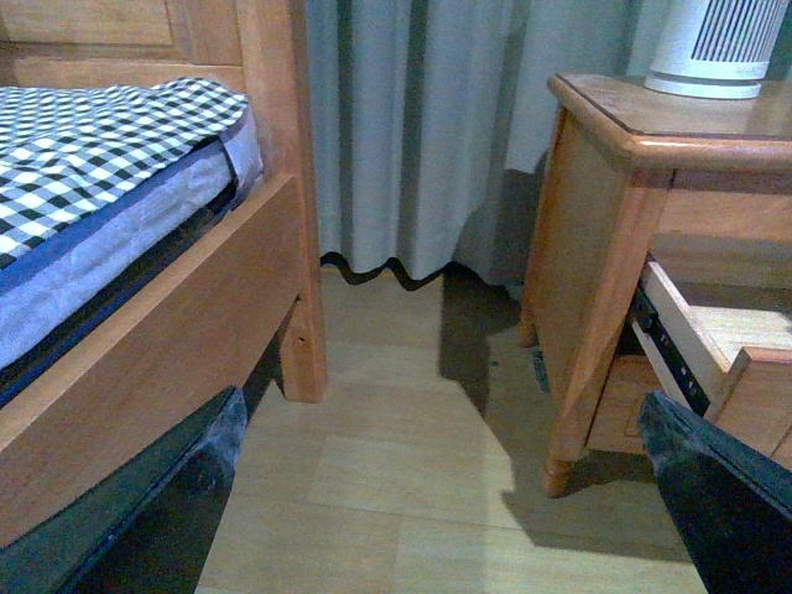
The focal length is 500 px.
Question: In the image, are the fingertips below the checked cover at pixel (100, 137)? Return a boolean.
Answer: true

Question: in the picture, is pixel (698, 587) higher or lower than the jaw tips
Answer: lower

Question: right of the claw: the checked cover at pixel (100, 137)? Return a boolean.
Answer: false

